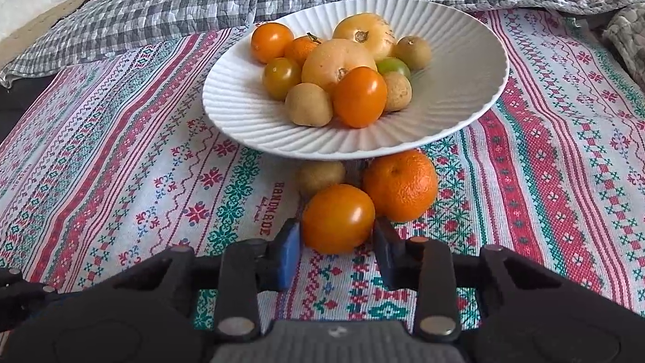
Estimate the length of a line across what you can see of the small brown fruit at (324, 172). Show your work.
Physical span ≈ 2.7 cm
Opposite edges: (297, 184), (344, 164)
Span in pixels = √((344 - 297)² + (184 - 164)²) = 51 px
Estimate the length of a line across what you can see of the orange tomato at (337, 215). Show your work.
Physical span ≈ 3.3 cm
Opposite edges: (336, 183), (340, 254)
Span in pixels = √((340 - 336)² + (254 - 183)²) = 71 px
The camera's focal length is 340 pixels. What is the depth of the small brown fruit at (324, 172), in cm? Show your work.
Distance from the camera = focal length × physical span / span in pixels = 340 × 2.7 / 51 = 18.0 cm
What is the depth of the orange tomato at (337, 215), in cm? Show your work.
Distance from the camera = focal length × physical span / span in pixels = 340 × 3.3 / 71 = 15.8 cm
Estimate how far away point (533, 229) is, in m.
0.153
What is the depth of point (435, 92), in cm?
21.9
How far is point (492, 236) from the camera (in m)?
0.154
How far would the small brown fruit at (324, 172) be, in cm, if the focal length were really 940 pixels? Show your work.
Distance from the camera = focal length × physical span / span in pixels = 940 × 2.7 / 51 = 49.8 cm
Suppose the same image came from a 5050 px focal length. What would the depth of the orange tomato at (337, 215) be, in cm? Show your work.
Distance from the camera = focal length × physical span / span in pixels = 5050 × 3.3 / 71 = 234.7 cm
